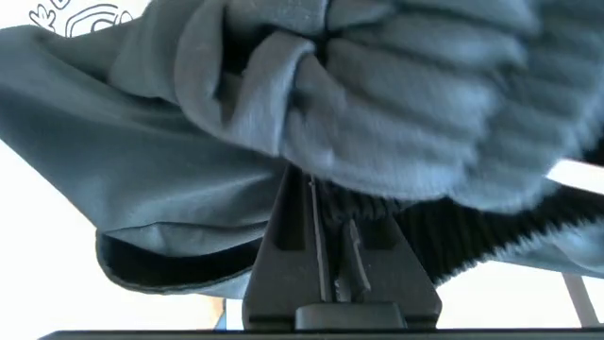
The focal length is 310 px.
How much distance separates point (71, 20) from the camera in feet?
1.398
